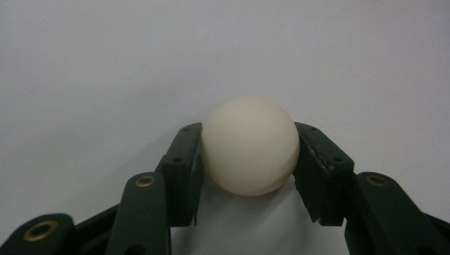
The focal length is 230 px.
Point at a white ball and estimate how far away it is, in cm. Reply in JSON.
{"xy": [251, 143], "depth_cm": 6.7}
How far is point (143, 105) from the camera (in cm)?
12.4
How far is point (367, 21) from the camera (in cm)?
18.9
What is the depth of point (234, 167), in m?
0.071
